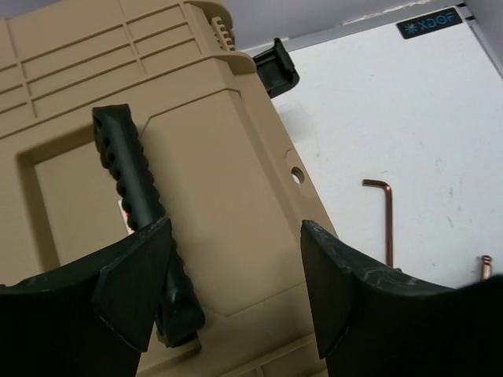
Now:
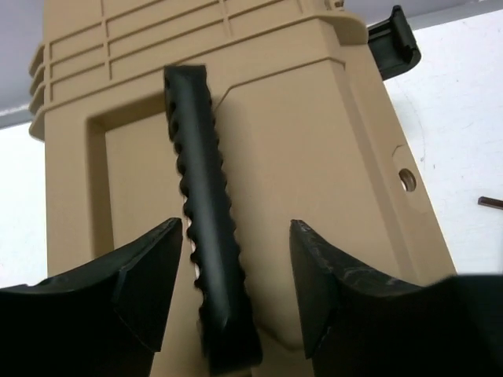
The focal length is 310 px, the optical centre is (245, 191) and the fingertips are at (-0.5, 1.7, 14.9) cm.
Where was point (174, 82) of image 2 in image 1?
[105, 121]
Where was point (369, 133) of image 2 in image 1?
[265, 145]
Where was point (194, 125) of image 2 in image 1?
[127, 154]
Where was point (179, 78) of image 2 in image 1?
[108, 117]
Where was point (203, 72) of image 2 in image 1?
[128, 110]
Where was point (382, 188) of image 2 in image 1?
[279, 187]
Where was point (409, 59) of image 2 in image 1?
[291, 79]
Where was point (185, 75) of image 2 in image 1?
[112, 114]
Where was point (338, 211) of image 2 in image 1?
[248, 207]
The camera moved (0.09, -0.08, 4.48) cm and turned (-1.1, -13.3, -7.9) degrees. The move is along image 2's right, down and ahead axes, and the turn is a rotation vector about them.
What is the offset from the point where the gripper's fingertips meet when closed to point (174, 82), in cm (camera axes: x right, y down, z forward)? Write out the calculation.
Same point in image 1: (105, 121)
Lens distortion: small
Without the rotation = (105, 121) rotated by (1.1, 13.3, 7.9) degrees = (194, 107)
Disparity in y = 107 - 82 = 25 px
Pixels from centre = 107 - 191 = -84 px
Depth = (focal length * move down - pixels from centre * move ahead) / disparity = (310 * (-0.08) - (-84) * 4.48) / 25 = (-24.8 - (-376.32)) / 25 = 351.52 / 25 = 14.1 cm
Right of the camera = (x - centre x) * depth / focal length = (174 - 245) * 14.1 / 310 = -3.2 cm
Down from the camera = (y - centre y) * depth / focal length = (82 - 191) * 14.1 / 310 = -5.0 cm
Offset = (right, down, depth) - fingertips = (-3.2, -5.0, 14.1) - (-0.5, 1.7, 14.9) = (-2.7, -6.7, -0.8) cm
Between the fingers? no
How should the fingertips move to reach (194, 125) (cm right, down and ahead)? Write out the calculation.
Same point in image 1: (127, 154)
Lens distortion: small, but the parallax is too slight for a reliable depth
Depth ~ 13.0 cm
Right of the camera = (x - centre x) * depth / focal length = (194 - 245) * 13.0 / 310 = -2.1 cm
Down from the camera = (y - centre y) * depth / focal length = (125 - 191) * 13.0 / 310 = -2.8 cm
Offset = (right, down, depth) - fingertips = (-2.1, -2.8, 13.0) - (-0.5, 1.7, 14.9) = (-1.6, -4.5, -1.9) cm
Between the fingers? no
